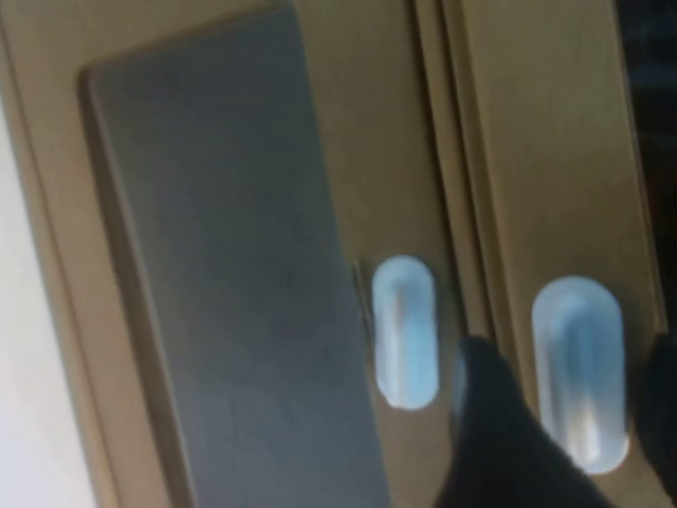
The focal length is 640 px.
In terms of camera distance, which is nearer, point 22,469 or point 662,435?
point 662,435

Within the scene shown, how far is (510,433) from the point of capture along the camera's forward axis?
8.0 cm

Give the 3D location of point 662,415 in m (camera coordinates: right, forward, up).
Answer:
(0.057, 0.111, -0.027)

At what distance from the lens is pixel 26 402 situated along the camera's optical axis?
0.690ft

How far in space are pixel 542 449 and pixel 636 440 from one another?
5.3 centimetres

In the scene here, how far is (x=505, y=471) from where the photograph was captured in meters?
0.07

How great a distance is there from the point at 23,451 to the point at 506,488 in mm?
186

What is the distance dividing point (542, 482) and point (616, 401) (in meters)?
0.06

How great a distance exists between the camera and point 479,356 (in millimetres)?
104

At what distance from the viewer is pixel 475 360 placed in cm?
10.3

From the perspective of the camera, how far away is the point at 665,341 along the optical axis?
112mm

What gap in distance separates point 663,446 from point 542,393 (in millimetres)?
21

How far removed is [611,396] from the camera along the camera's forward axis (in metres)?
0.12

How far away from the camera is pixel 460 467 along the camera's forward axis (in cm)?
7.2

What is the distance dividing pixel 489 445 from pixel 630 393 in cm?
5.3

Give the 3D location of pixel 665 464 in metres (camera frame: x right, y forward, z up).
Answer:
(0.057, 0.110, -0.035)

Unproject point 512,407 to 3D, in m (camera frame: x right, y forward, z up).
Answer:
(0.025, 0.087, -0.020)

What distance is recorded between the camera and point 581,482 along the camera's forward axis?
0.227 ft
